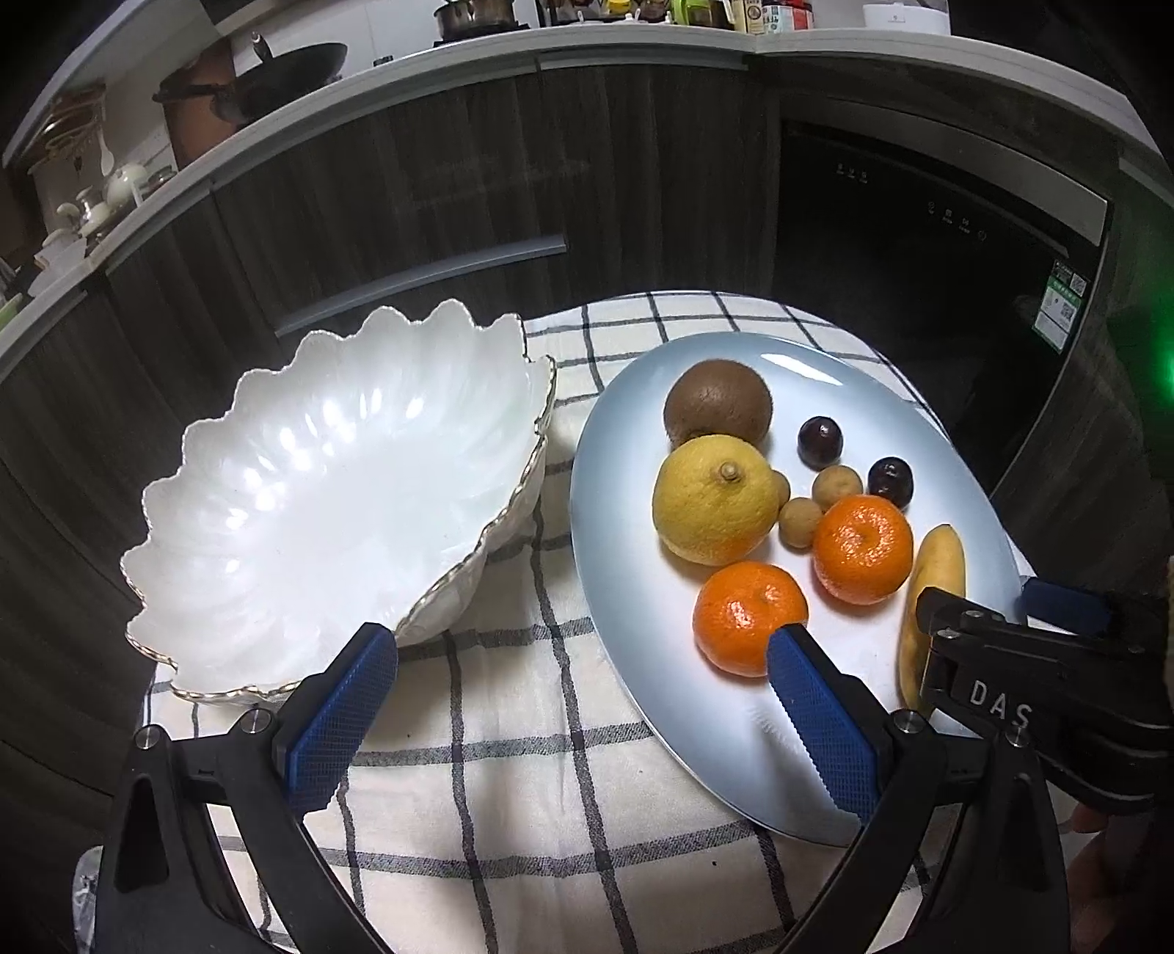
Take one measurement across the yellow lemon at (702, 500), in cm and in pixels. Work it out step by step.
Actual size ≈ 5.2 cm
Edges: (652, 500), (778, 500)
Size in the image = 778 - 652 = 126 px
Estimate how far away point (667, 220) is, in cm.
70.7
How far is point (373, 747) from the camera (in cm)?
16.8
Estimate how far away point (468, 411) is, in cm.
28.6
